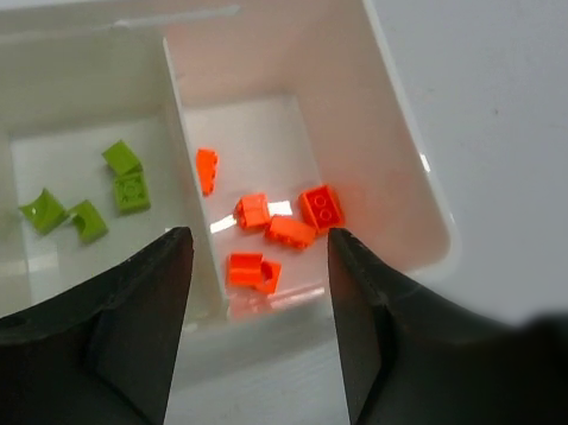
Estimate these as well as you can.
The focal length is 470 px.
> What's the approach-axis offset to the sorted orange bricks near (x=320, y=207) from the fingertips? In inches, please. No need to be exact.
3 in
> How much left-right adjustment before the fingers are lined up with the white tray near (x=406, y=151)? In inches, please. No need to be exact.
right 2 in
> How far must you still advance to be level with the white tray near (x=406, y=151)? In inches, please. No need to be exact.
2 in
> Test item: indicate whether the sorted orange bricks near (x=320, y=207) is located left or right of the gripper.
right
